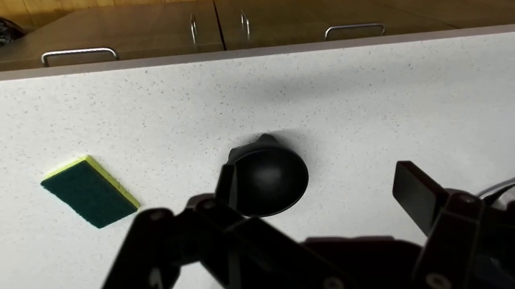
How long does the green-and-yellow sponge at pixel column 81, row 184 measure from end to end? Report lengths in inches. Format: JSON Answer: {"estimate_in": 4.3}
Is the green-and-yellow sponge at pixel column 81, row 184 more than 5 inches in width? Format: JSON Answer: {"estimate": false}
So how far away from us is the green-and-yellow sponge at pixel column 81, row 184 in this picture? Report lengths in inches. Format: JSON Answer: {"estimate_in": 16.0}
